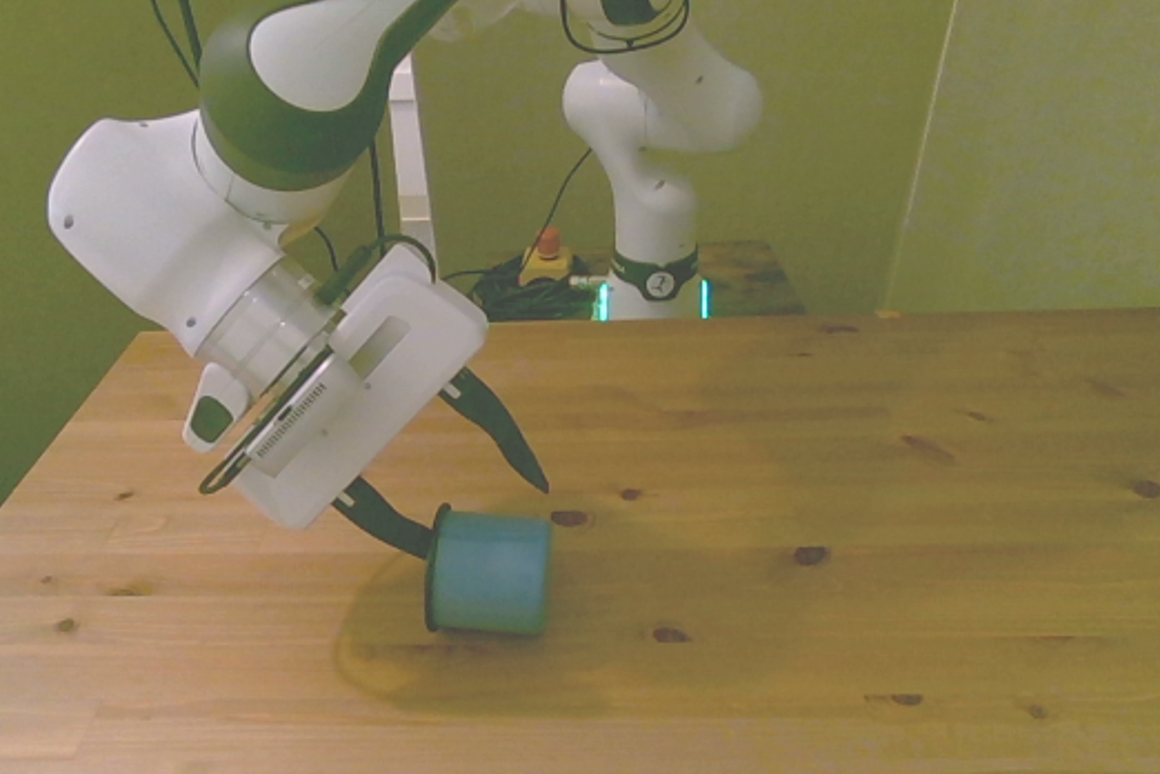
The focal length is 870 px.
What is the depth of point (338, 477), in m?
0.569
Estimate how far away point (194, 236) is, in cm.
50.2
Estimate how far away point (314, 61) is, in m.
0.463
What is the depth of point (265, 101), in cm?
45.5
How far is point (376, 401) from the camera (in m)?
0.547
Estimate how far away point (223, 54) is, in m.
0.461
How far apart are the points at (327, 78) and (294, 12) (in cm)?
4.5
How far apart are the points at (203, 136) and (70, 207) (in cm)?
8.4
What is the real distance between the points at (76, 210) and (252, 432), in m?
0.163
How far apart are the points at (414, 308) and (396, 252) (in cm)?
3.6
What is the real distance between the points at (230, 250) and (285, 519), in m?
0.183
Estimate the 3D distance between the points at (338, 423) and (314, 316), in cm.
7.2
